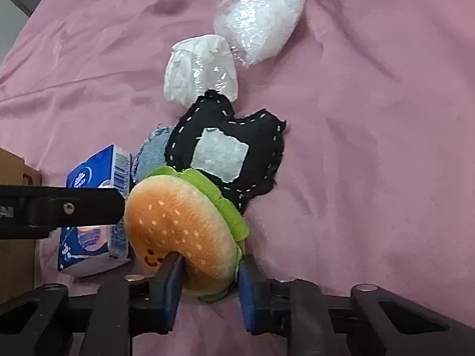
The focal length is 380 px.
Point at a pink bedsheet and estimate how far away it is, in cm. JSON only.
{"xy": [438, 80], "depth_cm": 15.7}
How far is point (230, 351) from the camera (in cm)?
15.5
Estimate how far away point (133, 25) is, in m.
0.34
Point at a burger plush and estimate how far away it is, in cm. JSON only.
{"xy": [174, 211], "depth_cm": 14.9}
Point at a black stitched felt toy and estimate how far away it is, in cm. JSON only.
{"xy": [239, 153], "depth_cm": 17.9}
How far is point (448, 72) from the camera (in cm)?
15.7
